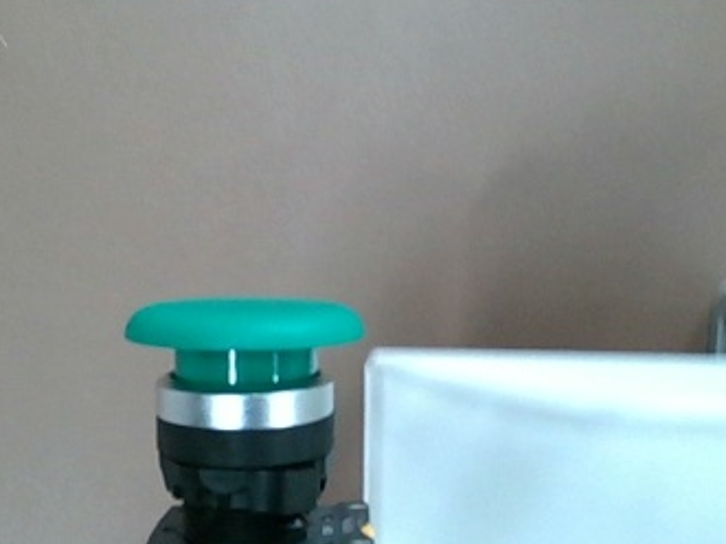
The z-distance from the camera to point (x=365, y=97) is thirty-seven centimetres.
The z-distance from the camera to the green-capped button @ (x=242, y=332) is thirteen centimetres.
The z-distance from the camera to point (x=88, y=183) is thirty-eight centimetres.
